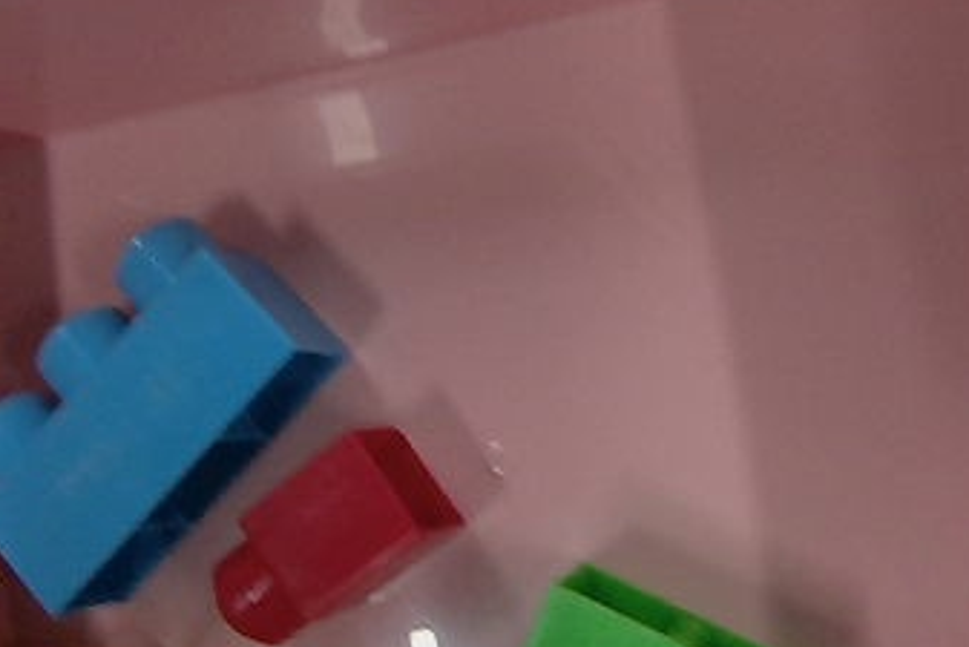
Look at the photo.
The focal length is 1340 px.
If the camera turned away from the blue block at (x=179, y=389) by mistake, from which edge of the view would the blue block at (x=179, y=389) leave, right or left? Left
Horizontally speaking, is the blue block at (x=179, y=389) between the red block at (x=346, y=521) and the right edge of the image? No
